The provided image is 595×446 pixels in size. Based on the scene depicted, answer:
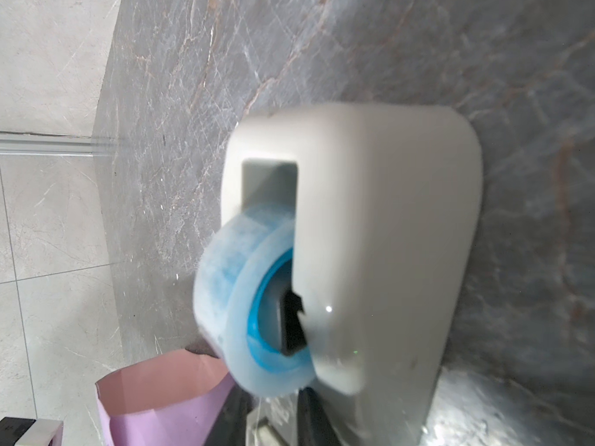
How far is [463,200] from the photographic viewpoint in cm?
7.7

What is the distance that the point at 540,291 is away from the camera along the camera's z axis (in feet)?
0.247

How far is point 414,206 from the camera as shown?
6.5 centimetres

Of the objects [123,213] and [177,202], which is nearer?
[177,202]

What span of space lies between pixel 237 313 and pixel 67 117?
741 mm

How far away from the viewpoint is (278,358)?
0.237 ft

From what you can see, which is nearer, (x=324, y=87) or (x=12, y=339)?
(x=324, y=87)

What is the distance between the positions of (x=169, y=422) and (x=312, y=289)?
0.144 metres

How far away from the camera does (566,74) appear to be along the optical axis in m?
0.069

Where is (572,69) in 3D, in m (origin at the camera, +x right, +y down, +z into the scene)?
(0.058, -0.030, 0.068)

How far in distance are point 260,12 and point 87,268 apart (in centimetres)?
75.6

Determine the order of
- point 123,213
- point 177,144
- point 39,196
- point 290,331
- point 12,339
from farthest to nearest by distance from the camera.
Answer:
point 39,196 → point 12,339 → point 123,213 → point 177,144 → point 290,331

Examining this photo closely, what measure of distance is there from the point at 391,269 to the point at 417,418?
0.060m

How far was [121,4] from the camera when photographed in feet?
1.036

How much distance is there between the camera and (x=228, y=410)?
0.254 ft

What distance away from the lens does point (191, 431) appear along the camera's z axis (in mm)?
153

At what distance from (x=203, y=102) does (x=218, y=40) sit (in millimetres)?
39

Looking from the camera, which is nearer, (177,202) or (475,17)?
(475,17)

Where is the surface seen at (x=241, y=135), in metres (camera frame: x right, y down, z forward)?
(-0.015, -0.022, 0.078)

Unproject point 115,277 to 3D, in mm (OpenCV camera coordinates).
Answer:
(-386, 109, 585)

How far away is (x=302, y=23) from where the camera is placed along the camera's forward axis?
0.123m

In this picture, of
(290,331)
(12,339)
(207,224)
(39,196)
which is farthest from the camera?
(39,196)

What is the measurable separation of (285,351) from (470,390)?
2.31 inches
